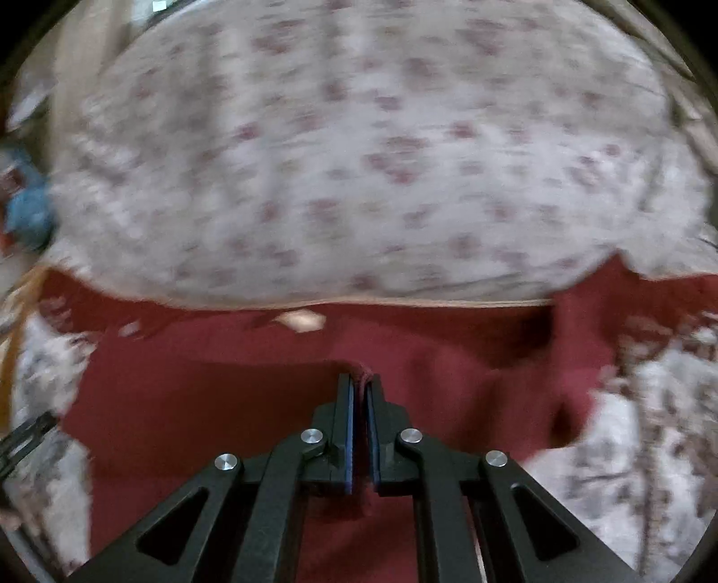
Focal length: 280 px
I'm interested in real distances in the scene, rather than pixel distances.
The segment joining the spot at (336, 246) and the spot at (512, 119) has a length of 27.8 cm.
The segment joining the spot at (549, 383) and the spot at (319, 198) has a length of 28.1 cm.
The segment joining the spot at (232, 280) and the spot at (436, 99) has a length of 33.9 cm.
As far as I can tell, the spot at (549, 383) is 16.2 cm from the camera.
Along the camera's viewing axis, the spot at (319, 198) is 28.3 cm out.
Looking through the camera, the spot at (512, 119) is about 24.0 cm away.
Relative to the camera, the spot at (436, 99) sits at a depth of 24.4 cm.
